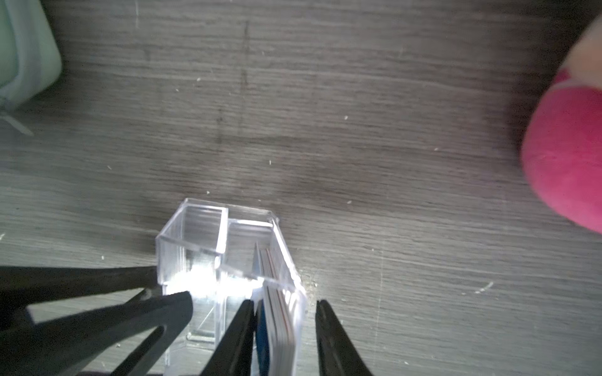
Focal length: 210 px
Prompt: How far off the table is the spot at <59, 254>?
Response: 0.0 cm.

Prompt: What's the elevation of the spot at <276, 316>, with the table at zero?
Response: 6.0 cm.

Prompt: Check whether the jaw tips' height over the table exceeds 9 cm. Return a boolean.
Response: False.

